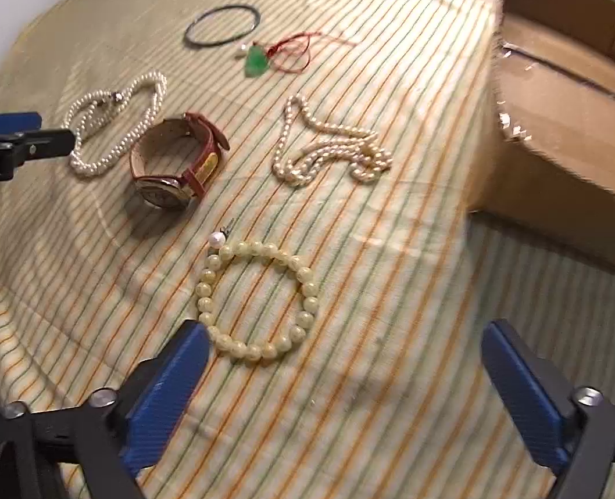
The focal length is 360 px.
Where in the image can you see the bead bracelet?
(260, 301)

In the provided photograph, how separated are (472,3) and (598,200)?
26.3cm

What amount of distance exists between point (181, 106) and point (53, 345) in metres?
0.18

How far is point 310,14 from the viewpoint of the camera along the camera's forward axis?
0.853 feet

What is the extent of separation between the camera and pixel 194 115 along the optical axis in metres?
0.20

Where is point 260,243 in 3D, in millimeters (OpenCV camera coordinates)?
(-24, -3, 179)

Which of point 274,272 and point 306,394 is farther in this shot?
point 274,272

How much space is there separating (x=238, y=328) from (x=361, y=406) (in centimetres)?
6.7

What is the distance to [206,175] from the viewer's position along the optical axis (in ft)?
0.62

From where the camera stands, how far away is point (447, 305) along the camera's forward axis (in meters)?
0.16

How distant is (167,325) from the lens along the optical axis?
0.559 ft

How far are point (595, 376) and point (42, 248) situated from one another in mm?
344

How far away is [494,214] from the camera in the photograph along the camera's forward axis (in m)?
0.16

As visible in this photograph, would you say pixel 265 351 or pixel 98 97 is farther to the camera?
pixel 98 97

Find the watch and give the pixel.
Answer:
(178,168)

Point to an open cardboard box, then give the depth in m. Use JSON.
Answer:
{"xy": [603, 115], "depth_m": 0.188}

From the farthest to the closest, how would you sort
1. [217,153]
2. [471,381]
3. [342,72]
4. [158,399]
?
[342,72]
[217,153]
[471,381]
[158,399]

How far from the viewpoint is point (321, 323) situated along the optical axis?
0.539ft

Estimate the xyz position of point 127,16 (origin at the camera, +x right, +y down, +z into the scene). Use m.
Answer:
(-0.209, -0.250, 0.298)

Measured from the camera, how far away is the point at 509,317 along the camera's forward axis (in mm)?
153
